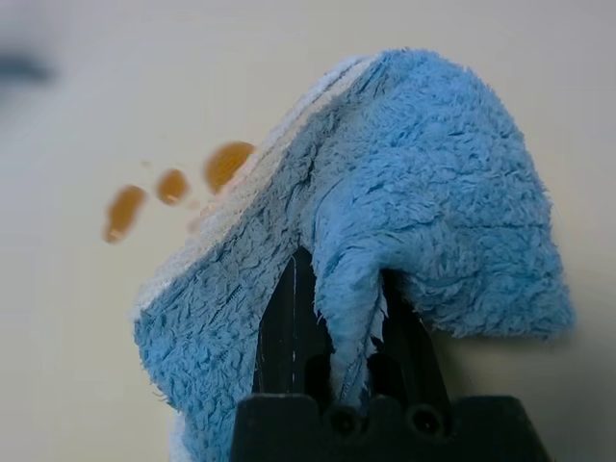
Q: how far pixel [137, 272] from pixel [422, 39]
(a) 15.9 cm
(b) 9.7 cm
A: a
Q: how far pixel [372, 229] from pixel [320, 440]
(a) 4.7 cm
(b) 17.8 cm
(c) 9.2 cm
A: a
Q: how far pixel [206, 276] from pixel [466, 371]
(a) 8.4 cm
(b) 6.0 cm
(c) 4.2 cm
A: a
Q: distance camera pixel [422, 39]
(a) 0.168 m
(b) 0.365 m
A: a
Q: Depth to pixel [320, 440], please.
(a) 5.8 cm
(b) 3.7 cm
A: a
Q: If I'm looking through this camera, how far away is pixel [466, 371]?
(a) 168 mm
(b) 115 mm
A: b
